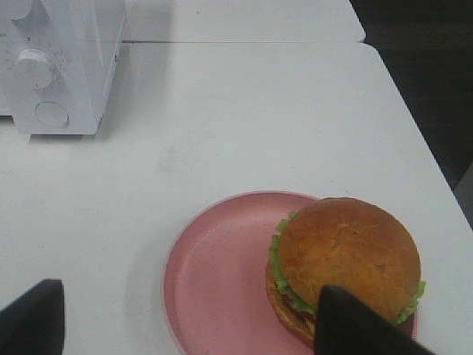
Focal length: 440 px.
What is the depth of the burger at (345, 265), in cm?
33.4
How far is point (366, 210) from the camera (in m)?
0.328
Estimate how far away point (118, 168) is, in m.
0.509
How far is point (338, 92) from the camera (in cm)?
60.1
